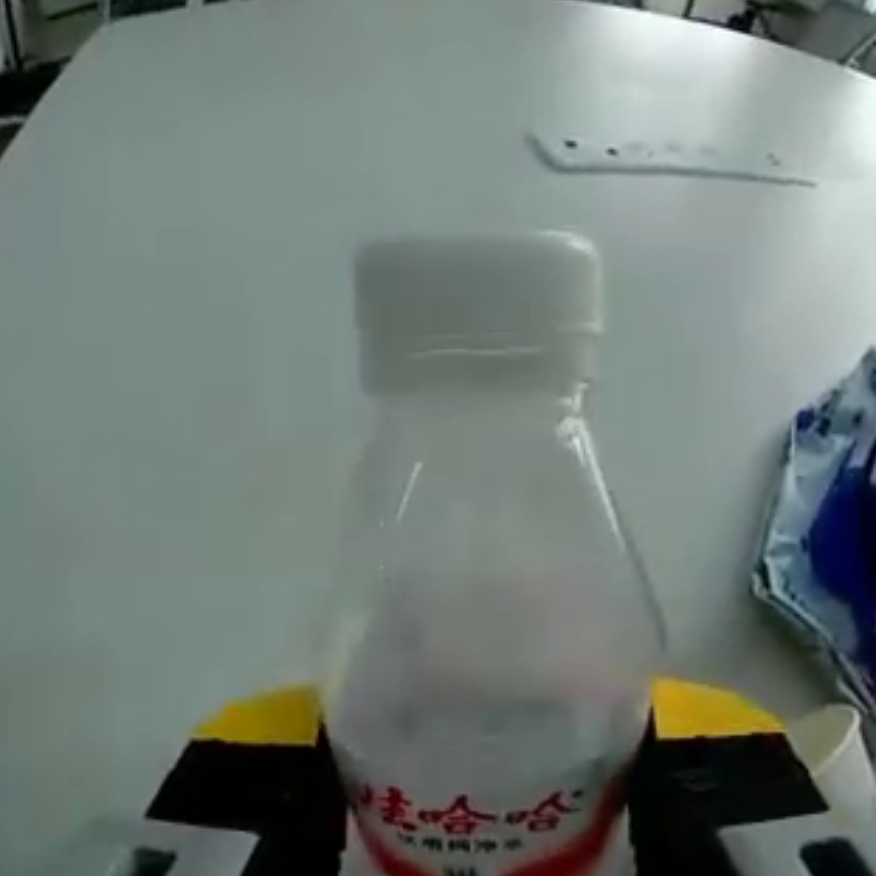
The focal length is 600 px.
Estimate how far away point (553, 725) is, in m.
0.069
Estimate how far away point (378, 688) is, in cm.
7.0
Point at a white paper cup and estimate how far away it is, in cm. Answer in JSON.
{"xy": [823, 739], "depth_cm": 13.3}
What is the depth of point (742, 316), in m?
0.323
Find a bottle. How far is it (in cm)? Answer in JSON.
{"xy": [491, 643], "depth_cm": 6.8}
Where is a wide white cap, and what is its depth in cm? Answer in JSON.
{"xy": [474, 305], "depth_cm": 6.3}
